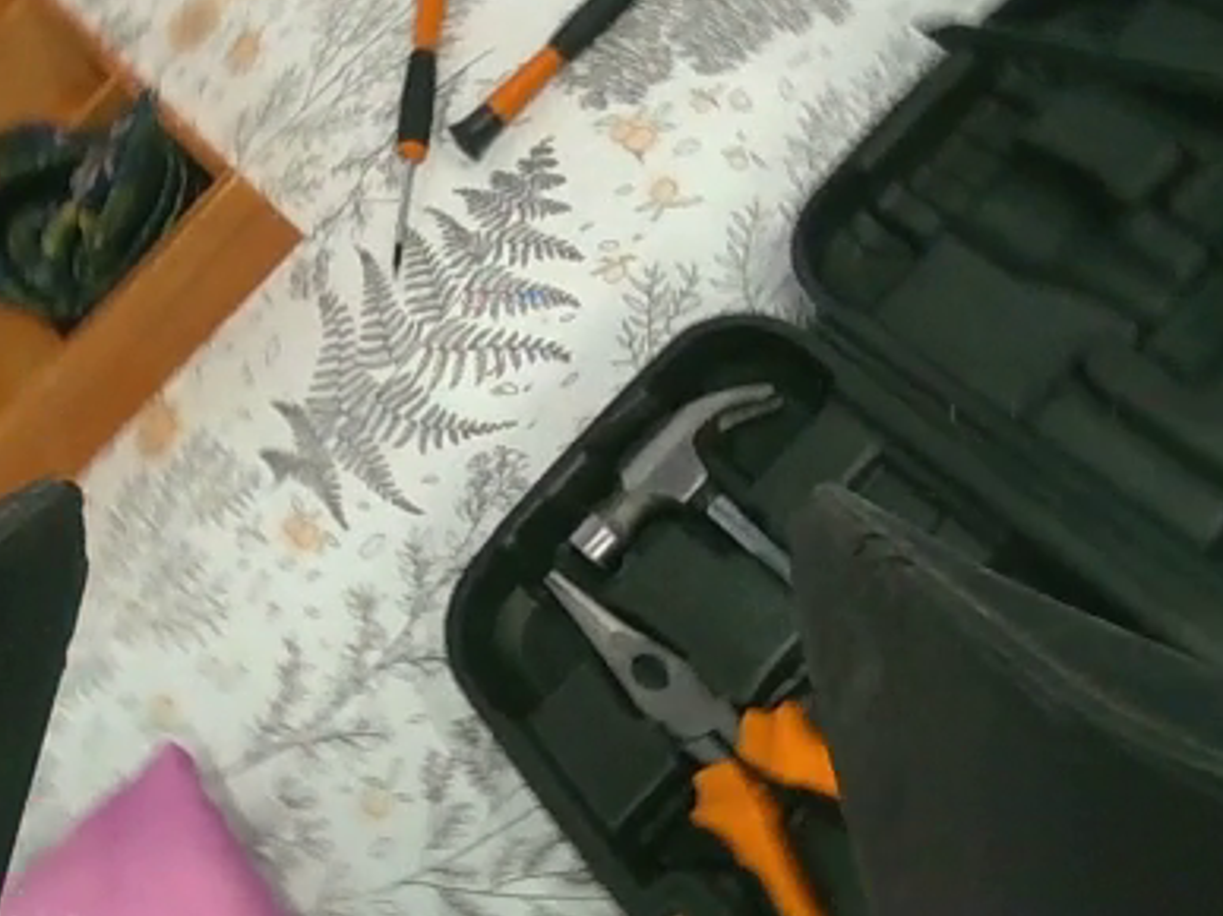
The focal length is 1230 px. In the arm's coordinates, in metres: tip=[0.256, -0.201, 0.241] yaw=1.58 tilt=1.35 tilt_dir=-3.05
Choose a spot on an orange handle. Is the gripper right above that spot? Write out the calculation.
Orange handle: at (731, 807)
Going straight down, the gripper lands at: (713, 754)
Error right in the image ≈ 0.004 m
Error up in the image ≈ -0.014 m
Image right, in the arm's axes = (cos(yaw), sin(yaw)) = (cos(1.58), sin(1.58)) = (-0.009, 1.000)
Image up, in the arm's axes = (-sin(yaw), cos(yaw)) = (-1.000, -0.009)
Move = error right · image right + error up · image up = 0.004 · (-0.009, 1.000) + (-0.014) · (-1.000, -0.009) = (0.014, 0.004) m
New position = tip + move = (0.256, -0.201) + (0.014, 0.004) = (0.270, -0.197) m
Distance to move = √(0.014² + 0.004²) = 0.015 m
Lined up (within 0.02 m)? 0.015 < 0.02, so yes
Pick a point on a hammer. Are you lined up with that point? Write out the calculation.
Hammer: at (662, 475)
Going straight down, the gripper lands at: (713, 754)
Error right in the image ≈ -0.007 m
Error up in the image ≈ 0.078 m
Image right, in the arm's axes = (cos(yaw), sin(yaw)) = (cos(1.58), sin(1.58)) = (-0.009, 1.000)
Image up, in the arm's axes = (-sin(yaw), cos(yaw)) = (-1.000, -0.009)
Move = error right · image right + error up · image up = -0.007 · (-0.009, 1.000) + 0.078 · (-1.000, -0.009) = (-0.078, -0.008) m
New position = tip + move = (0.256, -0.201) + (-0.078, -0.008) = (0.178, -0.209) m
Distance to move = √((-0.078)² + (-0.008)²) = 0.078 m
Lined up (within 0.02 m)? 0.078 ≥ 0.02, so no
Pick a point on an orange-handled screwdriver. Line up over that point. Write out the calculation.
Orange-handled screwdriver: at (598, 11)
Going straight down, the gripper lands at: (713, 754)
Error right in the image ≈ -0.019 m
Error up in the image ≈ 0.264 m
Image right, in the arm's axes = (cos(yaw), sin(yaw)) = (cos(1.58), sin(1.58)) = (-0.009, 1.000)
Image up, in the arm's axes = (-sin(yaw), cos(yaw)) = (-1.000, -0.009)
Move = error right · image right + error up · image up = -0.019 · (-0.009, 1.000) + 0.264 · (-1.000, -0.009) = (-0.264, -0.021) m
New position = tip + move = (0.256, -0.201) + (-0.264, -0.021) = (-0.008, -0.222) m
Distance to move = √((-0.264)² + (-0.021)²) = 0.265 m
Lined up already (within 0.02 m)? 0.265 ≥ 0.02, so no
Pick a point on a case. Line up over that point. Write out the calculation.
Case: at (1132, 342)
Going straight down, the gripper lands at: (713, 754)
Error right in the image ≈ 0.123 m
Error up in the image ≈ 0.100 m
Image right, in the arm's axes = (cos(yaw), sin(yaw)) = (cos(1.58), sin(1.58)) = (-0.009, 1.000)
Image up, in the arm's axes = (-sin(yaw), cos(yaw)) = (-1.000, -0.009)
Move = error right · image right + error up · image up = 0.123 · (-0.009, 1.000) + 0.100 · (-1.000, -0.009) = (-0.101, 0.122) m
New position = tip + move = (0.256, -0.201) + (-0.101, 0.122) = (0.155, -0.079) m
Distance to move = √((-0.101)² + 0.122²) = 0.158 m
Lined up already (within 0.02 m)? 0.158 ≥ 0.02, so no
